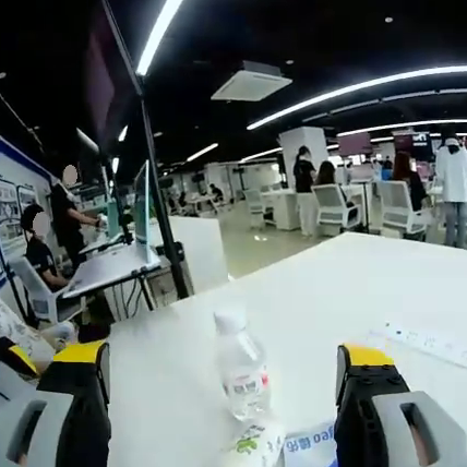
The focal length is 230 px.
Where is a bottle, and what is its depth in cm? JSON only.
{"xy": [240, 351], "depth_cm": 22.4}
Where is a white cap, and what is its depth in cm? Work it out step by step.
Pixel: (230, 319)
Endpoints: (215, 321), (246, 321)
Size in pixels = 246 - 215 = 31 px
Physical size: about 3.1 cm
Distance from the camera = focal length * physical size / size in pixels = 230 * 3.1 / 31 = 23.0 cm
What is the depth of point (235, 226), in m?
5.093
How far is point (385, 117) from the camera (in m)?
3.633
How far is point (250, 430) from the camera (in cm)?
18.6
